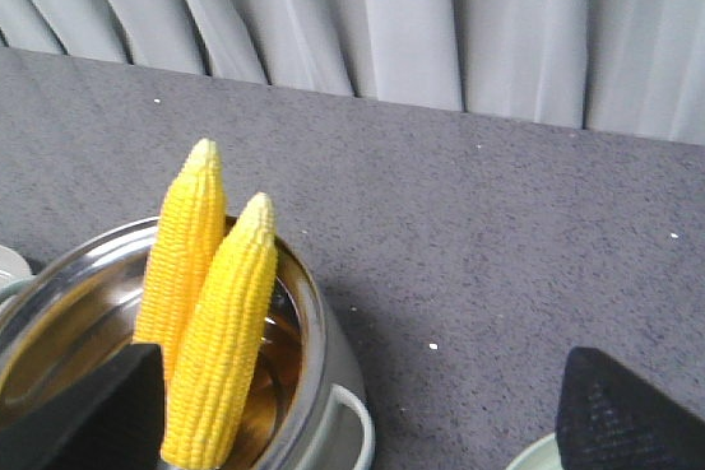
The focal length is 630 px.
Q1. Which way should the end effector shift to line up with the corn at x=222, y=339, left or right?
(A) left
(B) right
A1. A

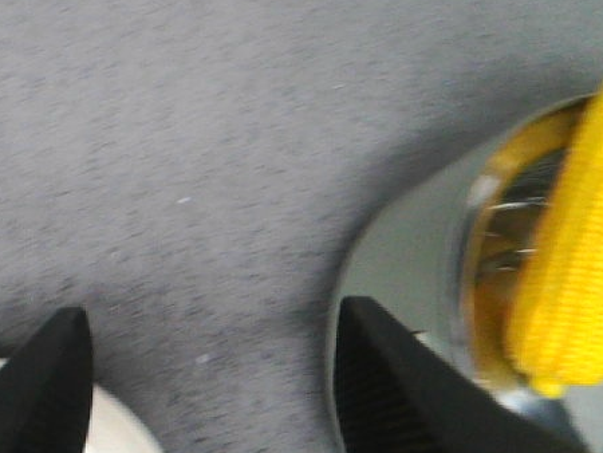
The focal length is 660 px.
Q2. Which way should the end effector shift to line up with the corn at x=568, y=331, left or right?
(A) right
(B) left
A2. A

